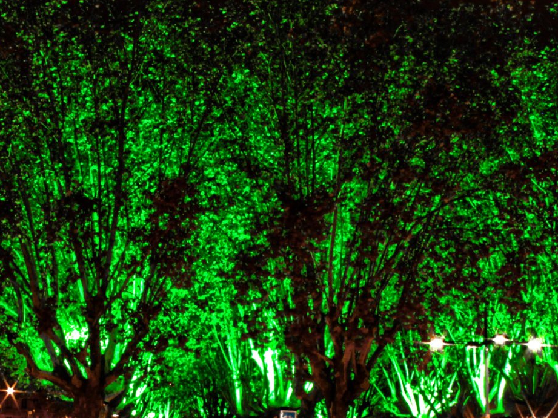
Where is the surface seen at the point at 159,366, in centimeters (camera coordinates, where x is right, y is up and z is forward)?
(-482, -640, 4894)

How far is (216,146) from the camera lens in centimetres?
3797

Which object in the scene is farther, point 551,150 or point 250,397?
point 250,397

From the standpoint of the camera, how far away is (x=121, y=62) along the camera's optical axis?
36607mm

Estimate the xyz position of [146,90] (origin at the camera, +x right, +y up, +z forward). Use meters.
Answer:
(-4.05, 3.60, 37.33)

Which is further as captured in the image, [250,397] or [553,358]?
[250,397]

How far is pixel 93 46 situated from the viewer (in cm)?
3625

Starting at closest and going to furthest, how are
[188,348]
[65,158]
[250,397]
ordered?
1. [65,158]
2. [188,348]
3. [250,397]

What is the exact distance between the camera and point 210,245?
39301 millimetres

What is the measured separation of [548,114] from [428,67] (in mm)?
6299

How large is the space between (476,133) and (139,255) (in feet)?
35.6

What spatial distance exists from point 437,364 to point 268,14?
22273 millimetres

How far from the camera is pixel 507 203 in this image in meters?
41.7

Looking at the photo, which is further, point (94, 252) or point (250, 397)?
point (250, 397)

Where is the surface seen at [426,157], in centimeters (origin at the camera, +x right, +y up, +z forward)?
(446, 153, 3843)

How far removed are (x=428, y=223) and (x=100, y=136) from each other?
10.8 meters

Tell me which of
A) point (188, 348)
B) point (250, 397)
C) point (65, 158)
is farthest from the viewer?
point (250, 397)

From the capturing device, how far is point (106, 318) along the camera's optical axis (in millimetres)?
38626

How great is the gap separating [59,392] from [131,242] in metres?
11.3

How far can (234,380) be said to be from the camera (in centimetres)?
5410

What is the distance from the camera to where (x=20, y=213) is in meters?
36.3

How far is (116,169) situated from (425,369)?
71.1 feet

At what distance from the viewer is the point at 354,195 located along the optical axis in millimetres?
40620
